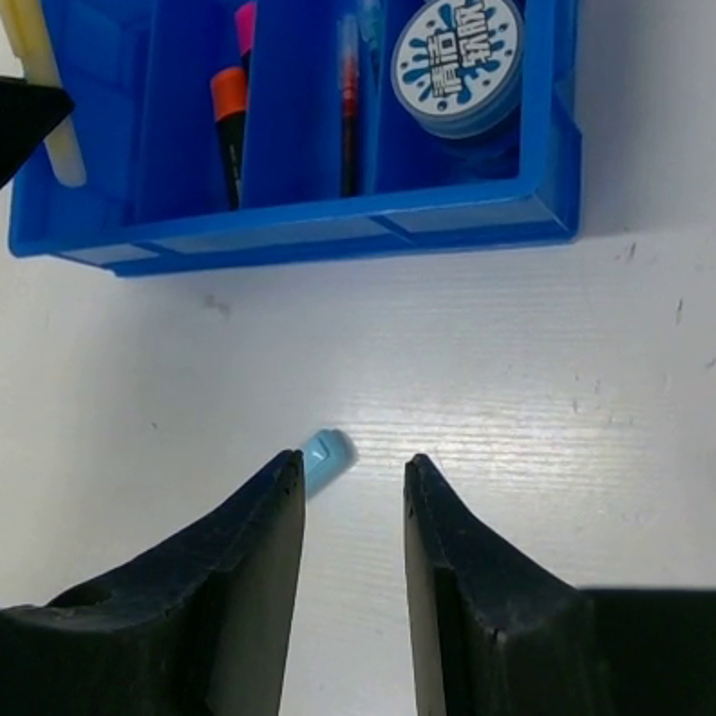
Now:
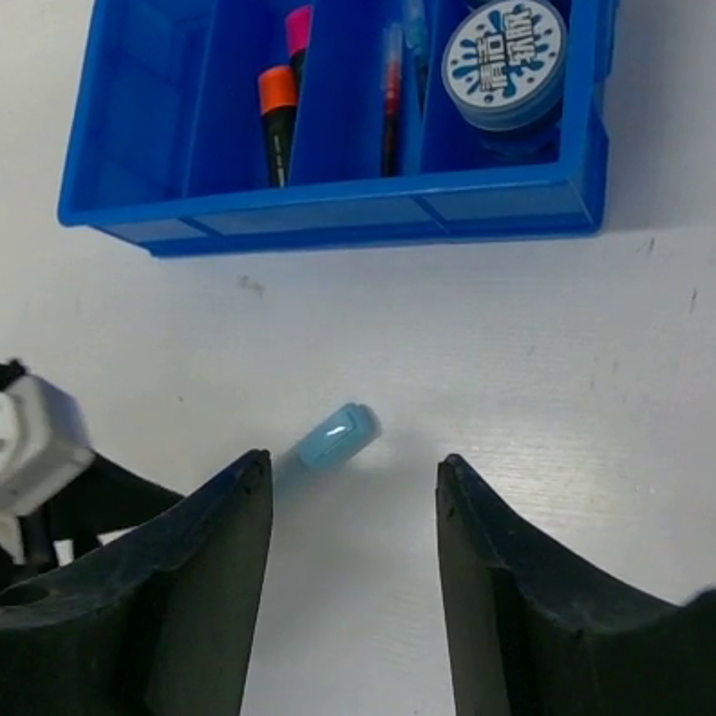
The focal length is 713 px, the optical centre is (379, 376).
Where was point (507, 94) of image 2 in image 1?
[461, 100]
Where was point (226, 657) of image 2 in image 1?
on the gripper
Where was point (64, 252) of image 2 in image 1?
[29, 273]
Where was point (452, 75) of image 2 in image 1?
[403, 79]
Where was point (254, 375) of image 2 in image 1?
[225, 400]
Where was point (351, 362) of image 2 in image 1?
[323, 385]
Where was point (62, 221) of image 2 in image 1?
[14, 253]
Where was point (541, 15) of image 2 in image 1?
[495, 7]
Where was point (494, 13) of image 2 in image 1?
[444, 7]
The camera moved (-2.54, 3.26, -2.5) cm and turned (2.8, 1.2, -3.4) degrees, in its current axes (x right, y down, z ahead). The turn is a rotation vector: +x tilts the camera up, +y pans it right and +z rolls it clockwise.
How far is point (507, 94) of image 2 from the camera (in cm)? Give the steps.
Match in image 1: (461, 100)
Lens distortion: small
Without the rotation = (461, 100) rotated by (-2.8, -1.2, 3.4) degrees = (459, 145)
Parallax in y = 145 - 94 = 51 px
Pixels from centre = 145 - 376 = -231 px
Depth = (focal length * move down - pixels from centre * move ahead) / parallax = (713 * 3.26 - (-231) * (-2.5)) / 51 = (2324.38 - 577.5) / 51 = 1746.88 / 51 = 34.3 cm
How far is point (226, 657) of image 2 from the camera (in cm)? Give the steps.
Match in image 1: it moves with the camera, so can't triangulate
Depth: about 11.1 cm
